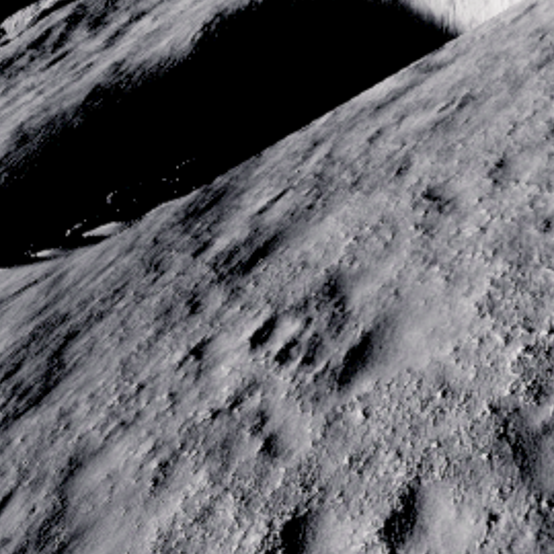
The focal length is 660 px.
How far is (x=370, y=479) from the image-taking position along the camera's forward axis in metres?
5.85

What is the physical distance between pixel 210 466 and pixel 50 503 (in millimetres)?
2376

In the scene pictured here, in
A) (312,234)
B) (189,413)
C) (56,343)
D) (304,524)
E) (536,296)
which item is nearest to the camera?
(304,524)

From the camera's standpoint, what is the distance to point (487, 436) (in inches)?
219

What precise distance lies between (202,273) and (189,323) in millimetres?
1576

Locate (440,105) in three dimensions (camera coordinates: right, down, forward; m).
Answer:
(3.23, -3.33, 12.67)

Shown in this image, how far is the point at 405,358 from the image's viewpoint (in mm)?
6984

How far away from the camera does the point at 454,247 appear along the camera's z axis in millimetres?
8271

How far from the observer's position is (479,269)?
7603 millimetres

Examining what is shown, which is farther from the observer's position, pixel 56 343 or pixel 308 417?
pixel 56 343

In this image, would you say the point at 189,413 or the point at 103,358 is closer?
the point at 189,413

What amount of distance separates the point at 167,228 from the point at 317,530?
10150 millimetres

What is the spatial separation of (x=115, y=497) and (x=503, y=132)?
777 cm

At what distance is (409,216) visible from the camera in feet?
31.4

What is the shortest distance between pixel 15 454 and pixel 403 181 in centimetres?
718

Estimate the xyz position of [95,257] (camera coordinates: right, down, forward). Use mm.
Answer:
(-4173, -432, 15821)

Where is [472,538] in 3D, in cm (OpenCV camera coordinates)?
(150, 200, 484)

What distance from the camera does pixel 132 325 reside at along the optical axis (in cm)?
1143

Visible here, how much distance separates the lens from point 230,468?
6986mm

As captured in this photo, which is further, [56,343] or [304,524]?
[56,343]

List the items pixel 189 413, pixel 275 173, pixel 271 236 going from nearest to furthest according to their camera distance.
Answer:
pixel 189 413
pixel 271 236
pixel 275 173

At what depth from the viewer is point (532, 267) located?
7.12 m

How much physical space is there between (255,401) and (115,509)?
1.94 m
